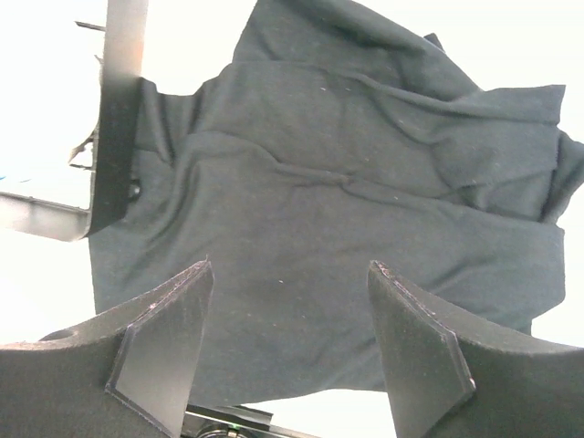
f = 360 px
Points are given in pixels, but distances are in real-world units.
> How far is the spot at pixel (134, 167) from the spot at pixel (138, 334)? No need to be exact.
22 cm
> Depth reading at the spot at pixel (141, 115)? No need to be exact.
25 cm
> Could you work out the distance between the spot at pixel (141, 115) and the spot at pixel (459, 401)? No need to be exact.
26 cm
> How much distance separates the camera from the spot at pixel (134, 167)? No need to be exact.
27 cm
